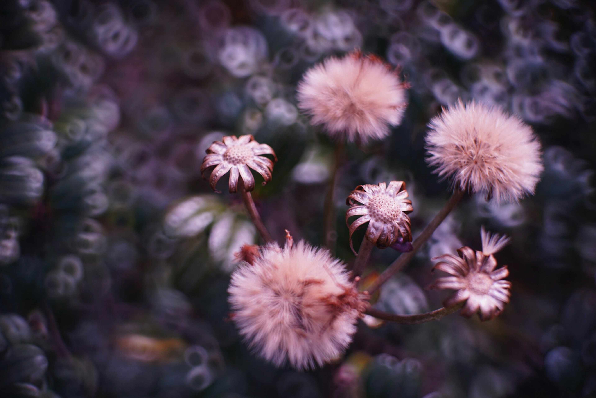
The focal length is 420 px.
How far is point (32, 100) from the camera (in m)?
0.11
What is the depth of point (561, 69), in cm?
11.7
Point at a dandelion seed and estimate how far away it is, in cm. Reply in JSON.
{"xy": [296, 305], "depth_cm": 6.7}
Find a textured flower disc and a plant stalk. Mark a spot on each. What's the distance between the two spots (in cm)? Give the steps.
Textured flower disc: pixel (238, 161), depth ≈ 7.5 cm
Plant stalk: pixel (331, 203), depth ≈ 9.3 cm
Difference across the image ≈ 2.0 cm
Depth difference = 9.3 − 7.5 = 1.8 cm
Total distance = √(difference across the image² + depth difference²) = √(2.0² + 1.8²) = 2.7 cm
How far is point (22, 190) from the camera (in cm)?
10.2
